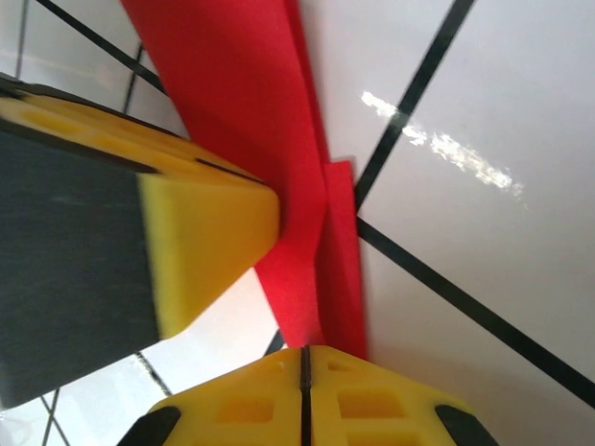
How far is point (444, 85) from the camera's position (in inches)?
3.02

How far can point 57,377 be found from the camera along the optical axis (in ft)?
0.24

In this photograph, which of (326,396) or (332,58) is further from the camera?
(332,58)

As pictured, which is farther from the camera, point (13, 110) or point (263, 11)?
point (263, 11)

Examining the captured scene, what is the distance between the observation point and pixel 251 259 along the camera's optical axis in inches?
3.69

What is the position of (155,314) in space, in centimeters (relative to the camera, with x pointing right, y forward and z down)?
(-2.9, 7.6, 1.8)

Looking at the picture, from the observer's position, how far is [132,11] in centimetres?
13.0

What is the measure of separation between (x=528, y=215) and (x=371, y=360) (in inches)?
1.90

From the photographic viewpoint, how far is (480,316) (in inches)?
3.01

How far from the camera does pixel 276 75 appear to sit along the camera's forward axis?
96 millimetres

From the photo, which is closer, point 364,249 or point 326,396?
point 326,396

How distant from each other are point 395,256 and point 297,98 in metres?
0.04

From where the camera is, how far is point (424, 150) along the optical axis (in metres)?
0.08

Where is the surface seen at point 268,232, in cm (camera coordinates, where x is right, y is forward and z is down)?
(-0.8, 9.7, 0.2)

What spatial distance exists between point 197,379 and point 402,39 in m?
0.12

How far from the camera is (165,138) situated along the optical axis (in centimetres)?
10.7

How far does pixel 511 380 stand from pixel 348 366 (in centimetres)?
3.2

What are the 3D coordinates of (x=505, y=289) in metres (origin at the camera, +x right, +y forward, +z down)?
(0.041, 0.073, 0.013)

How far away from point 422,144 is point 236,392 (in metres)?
0.06

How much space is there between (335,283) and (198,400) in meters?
0.04

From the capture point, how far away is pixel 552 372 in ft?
0.23
